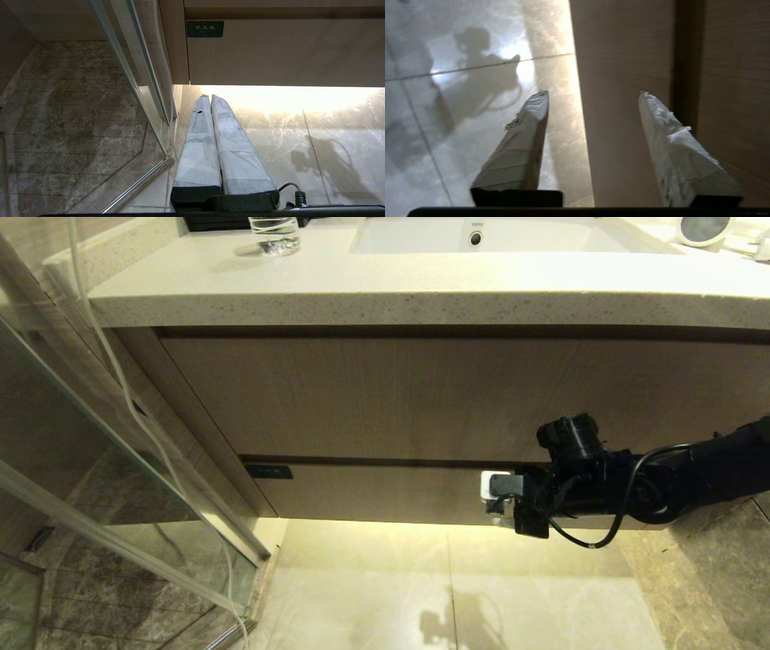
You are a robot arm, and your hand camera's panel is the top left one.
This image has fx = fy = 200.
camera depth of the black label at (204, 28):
50.3 centimetres
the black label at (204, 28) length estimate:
9.5 centimetres
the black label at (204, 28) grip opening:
4.2 centimetres
